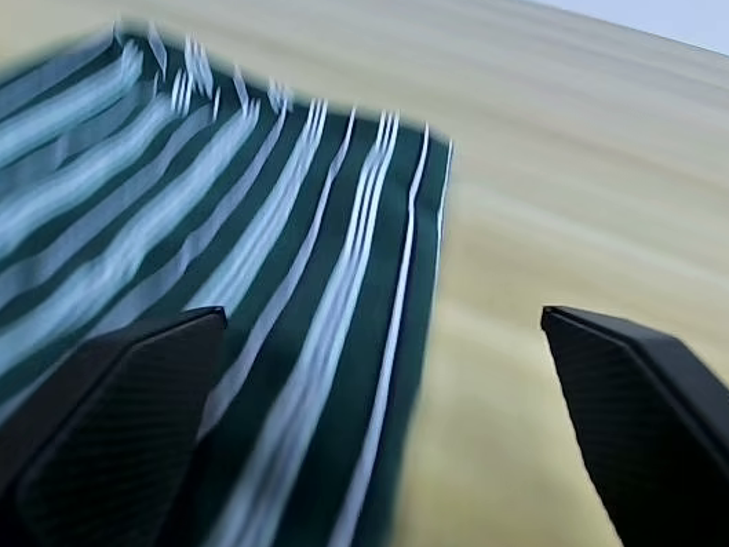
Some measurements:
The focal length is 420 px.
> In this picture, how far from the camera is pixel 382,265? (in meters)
0.160 meters
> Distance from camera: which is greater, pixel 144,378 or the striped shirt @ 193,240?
the striped shirt @ 193,240
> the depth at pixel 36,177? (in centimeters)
17.1 centimeters
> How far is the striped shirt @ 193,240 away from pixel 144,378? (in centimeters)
10.1 centimeters
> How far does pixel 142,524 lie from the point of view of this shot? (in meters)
0.069 meters
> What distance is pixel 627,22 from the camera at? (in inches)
17.7 inches
